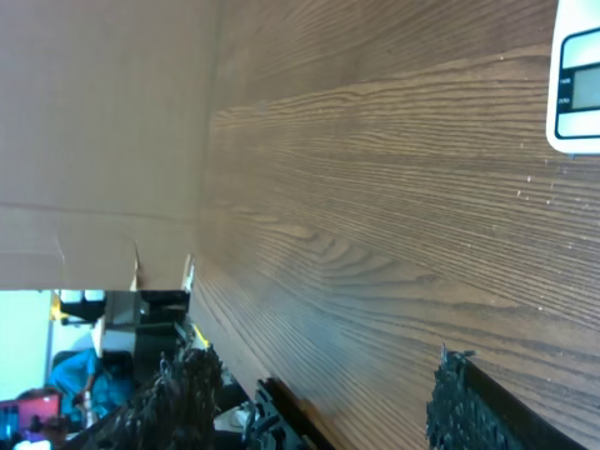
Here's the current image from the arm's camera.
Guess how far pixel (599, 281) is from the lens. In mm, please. 207mm
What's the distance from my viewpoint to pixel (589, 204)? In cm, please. 21.3cm
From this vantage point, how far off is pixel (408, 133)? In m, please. 0.341m
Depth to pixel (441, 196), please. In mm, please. 305mm
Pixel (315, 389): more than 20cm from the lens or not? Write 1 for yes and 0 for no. 1
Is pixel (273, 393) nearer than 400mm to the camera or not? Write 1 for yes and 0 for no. 0
